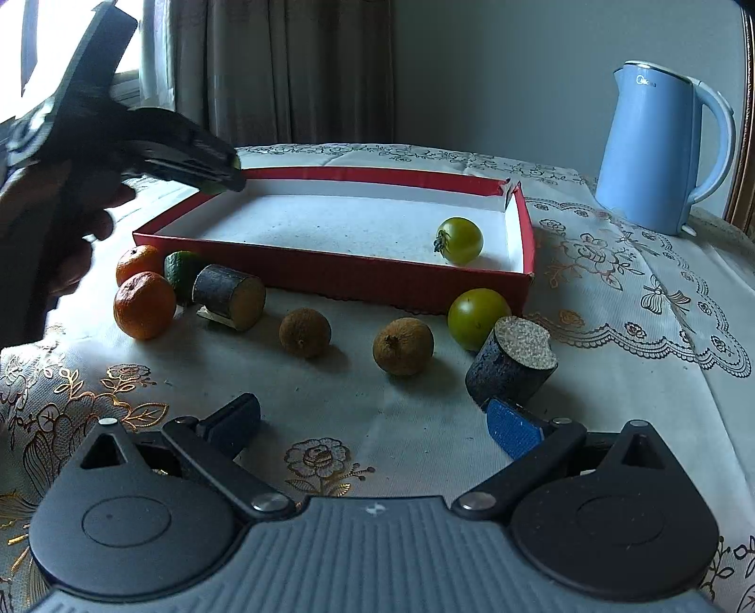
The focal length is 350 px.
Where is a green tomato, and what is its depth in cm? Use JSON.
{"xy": [475, 311], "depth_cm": 16.9}
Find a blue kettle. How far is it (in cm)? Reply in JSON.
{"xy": [649, 171], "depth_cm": 32.0}
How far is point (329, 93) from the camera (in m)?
1.038
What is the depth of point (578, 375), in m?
0.167
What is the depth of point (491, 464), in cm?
13.0
